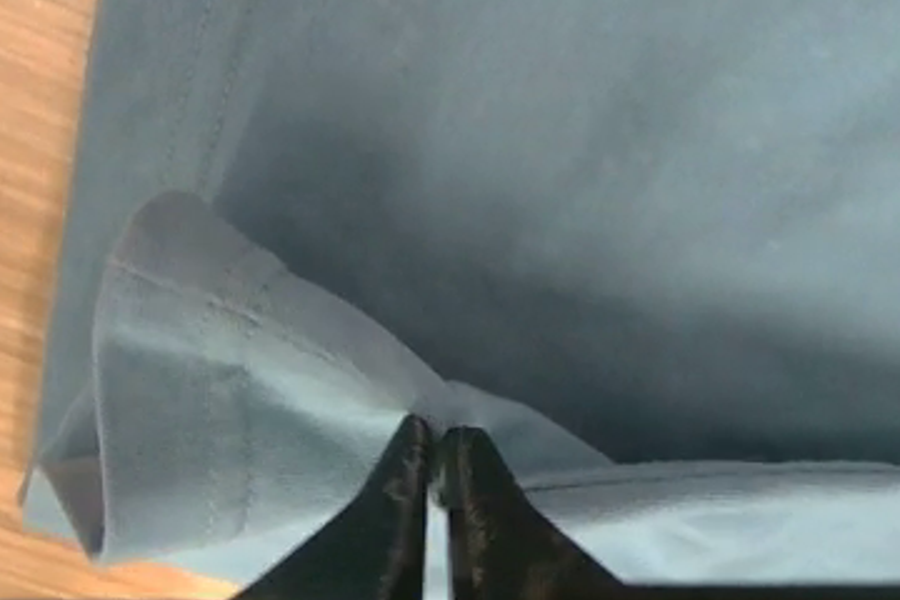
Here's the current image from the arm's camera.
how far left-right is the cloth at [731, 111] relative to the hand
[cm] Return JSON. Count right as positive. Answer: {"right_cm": 4.8}
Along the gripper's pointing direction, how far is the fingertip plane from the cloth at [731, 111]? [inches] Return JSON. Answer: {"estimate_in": 1.9}
